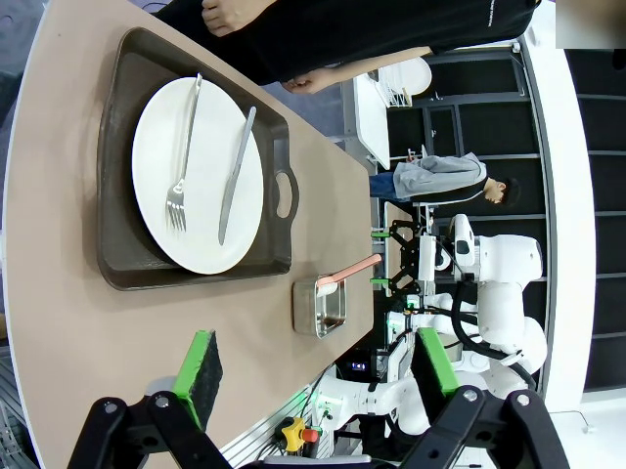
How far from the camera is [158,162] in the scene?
1.215 feet

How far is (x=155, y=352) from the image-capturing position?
371 millimetres

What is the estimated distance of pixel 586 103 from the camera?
125.01 inches

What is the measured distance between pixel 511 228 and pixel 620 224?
1.452 meters

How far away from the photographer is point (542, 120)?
3.457 meters

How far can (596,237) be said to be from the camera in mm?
3182

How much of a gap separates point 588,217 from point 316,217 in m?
3.947

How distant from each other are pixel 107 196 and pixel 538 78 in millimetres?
4684

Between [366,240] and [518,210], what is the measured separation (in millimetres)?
3474

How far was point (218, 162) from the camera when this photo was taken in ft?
1.554

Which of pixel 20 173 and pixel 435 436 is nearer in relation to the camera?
pixel 435 436

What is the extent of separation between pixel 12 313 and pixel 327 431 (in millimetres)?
1149

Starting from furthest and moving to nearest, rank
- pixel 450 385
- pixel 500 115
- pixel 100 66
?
1. pixel 500 115
2. pixel 100 66
3. pixel 450 385

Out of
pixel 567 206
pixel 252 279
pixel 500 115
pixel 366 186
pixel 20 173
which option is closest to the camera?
pixel 20 173

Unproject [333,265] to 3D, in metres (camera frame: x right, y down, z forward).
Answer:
(0.054, 0.066, 0.913)

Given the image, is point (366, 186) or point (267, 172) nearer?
point (267, 172)

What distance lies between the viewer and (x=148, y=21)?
352 mm

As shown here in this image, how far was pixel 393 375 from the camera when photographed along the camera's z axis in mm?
2233

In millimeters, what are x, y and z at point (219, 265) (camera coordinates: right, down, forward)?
(-123, 34, 460)

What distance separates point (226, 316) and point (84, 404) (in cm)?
25.5

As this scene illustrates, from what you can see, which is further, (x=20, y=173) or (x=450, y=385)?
(x=20, y=173)

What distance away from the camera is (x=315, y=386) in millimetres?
1115

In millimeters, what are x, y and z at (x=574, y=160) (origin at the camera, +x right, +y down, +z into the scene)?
(3043, -918, 3266)
